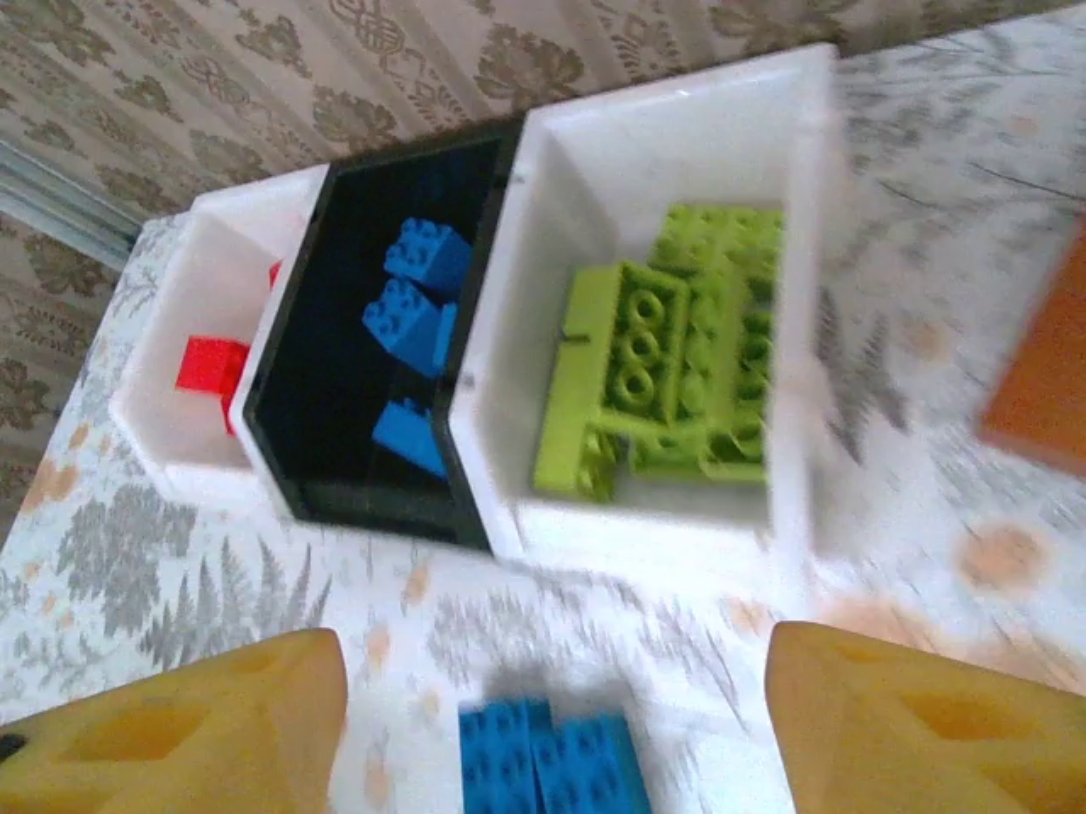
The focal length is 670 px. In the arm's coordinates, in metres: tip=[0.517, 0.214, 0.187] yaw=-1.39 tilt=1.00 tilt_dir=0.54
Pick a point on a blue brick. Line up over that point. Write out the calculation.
Blue brick: at (431, 255)
Going straight down, the gripper lands at: (790, 701)
Error right in the image ≈ -0.128 m
Error up in the image ≈ 0.210 m
Image right, in the arm's axes = (cos(yaw), sin(yaw)) = (cos(-1.39), sin(-1.39)) = (0.180, -0.984)
Image up, in the arm's axes = (-sin(yaw), cos(yaw)) = (0.984, 0.180)
Move = error right · image right + error up · image up = -0.128 · (0.180, -0.984) + 0.210 · (0.984, 0.180) = (0.184, 0.164) m
New position = tip + move = (0.517, 0.214) + (0.184, 0.164) = (0.701, 0.378) m
Distance to move = √(0.184² + 0.164²) = 0.246 m
Lined up before moving (within 0.02 m)? 0.246 ≥ 0.02, so no
